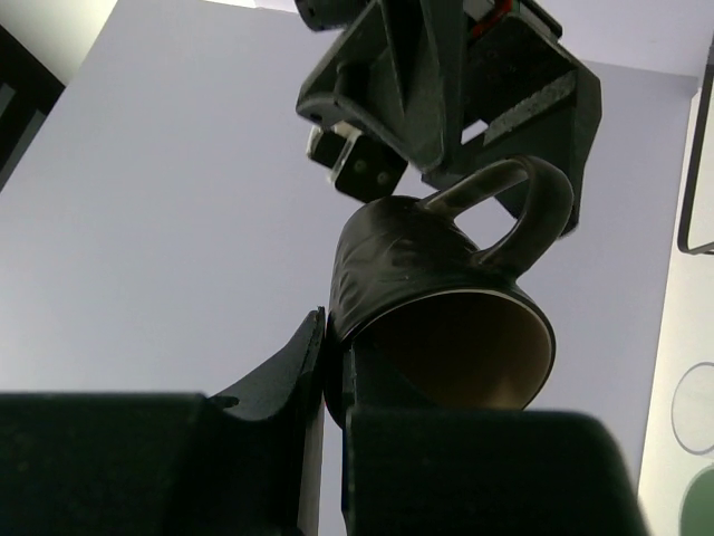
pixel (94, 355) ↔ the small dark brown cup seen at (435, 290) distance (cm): 74.7
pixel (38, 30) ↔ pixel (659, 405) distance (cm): 165.3
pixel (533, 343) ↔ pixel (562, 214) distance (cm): 4.3
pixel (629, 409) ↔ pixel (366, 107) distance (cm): 66.4
